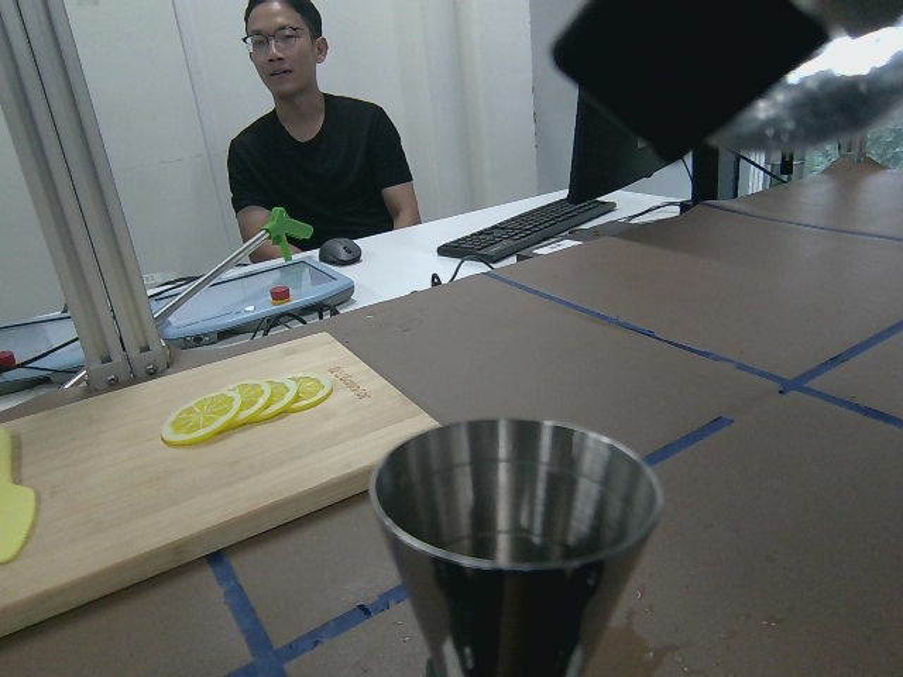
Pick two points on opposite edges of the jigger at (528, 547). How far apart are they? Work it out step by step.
Physical size ≈ 4.0 cm
Edges: (390, 547), (641, 547)
Size in pixels = 641 - 390 = 251 px
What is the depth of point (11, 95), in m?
0.48
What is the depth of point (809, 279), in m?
0.68
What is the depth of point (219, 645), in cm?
30.9
